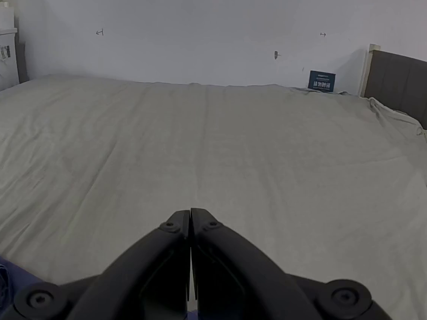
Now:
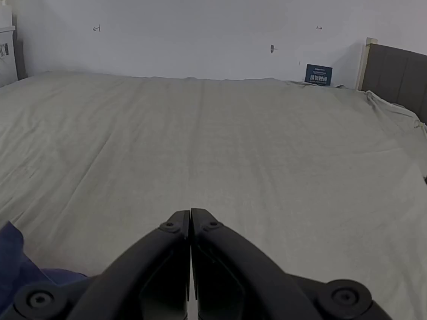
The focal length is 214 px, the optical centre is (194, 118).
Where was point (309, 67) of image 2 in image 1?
[312, 73]
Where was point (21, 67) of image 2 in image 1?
[22, 70]
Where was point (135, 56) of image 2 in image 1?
[138, 61]
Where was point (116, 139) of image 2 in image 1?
[122, 147]
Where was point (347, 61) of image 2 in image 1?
[350, 68]
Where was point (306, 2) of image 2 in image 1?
[310, 8]
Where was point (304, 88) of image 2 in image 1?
[308, 94]
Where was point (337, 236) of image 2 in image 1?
[344, 246]
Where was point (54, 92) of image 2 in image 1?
[57, 96]
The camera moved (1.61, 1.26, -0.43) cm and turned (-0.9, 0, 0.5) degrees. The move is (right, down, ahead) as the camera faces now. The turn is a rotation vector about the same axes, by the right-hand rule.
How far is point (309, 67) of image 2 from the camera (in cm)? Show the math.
Same point in image 1: (312, 73)
Lens distortion: too large to triangulate
Depth by eye ≈ 108.8 cm
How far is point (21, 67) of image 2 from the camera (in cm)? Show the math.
Same point in image 1: (22, 70)
Lens distortion: too large to triangulate
Depth by eye ≈ 116.6 cm
